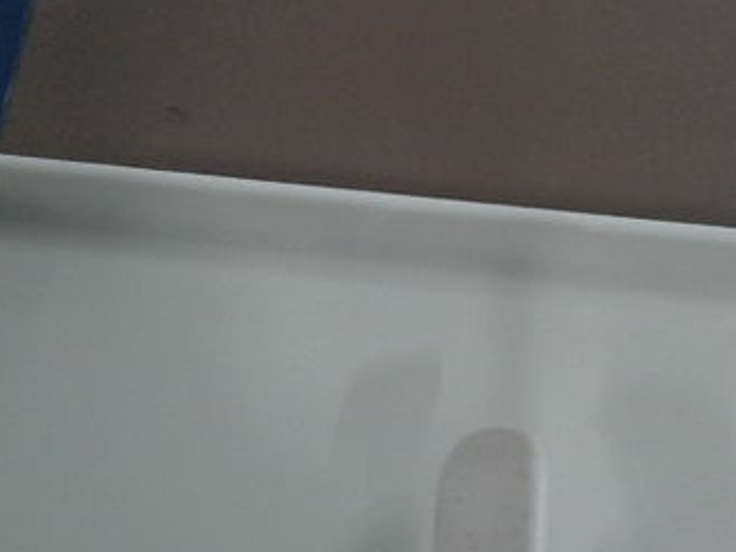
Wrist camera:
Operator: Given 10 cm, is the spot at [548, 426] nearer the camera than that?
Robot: nope
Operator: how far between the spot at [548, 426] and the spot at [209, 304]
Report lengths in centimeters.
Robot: 7.0 cm
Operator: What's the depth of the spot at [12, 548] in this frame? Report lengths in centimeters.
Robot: 19.7 cm
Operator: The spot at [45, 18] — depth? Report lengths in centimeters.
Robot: 22.0 cm
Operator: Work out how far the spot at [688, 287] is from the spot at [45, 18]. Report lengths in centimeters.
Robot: 14.3 cm
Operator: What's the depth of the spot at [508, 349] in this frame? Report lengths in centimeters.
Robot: 19.8 cm
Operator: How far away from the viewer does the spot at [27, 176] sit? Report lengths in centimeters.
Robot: 20.1 cm
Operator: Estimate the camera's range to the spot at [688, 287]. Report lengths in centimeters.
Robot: 19.6 cm
